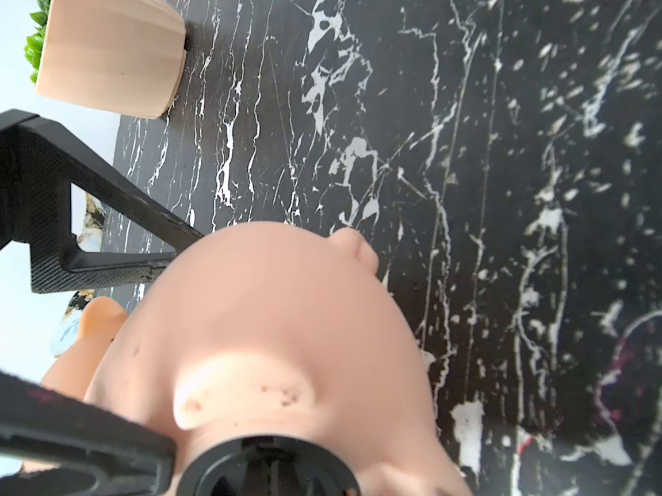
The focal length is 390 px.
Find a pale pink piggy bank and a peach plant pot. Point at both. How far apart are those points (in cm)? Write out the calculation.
Pale pink piggy bank: pixel (265, 339), depth ≈ 7.8 cm
Peach plant pot: pixel (112, 54), depth ≈ 34.6 cm
Gap in the image plane ≈ 23.1 cm
Depth gap = 34.6 - 7.8 = 26.8 cm
Total distance = sqrt(gap in the image plane^2 + depth gap^2) = sqrt(23.1^2 + 26.8^2) = 35.4 cm
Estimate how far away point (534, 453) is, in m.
0.109
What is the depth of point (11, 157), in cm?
12.9
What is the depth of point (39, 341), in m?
0.627
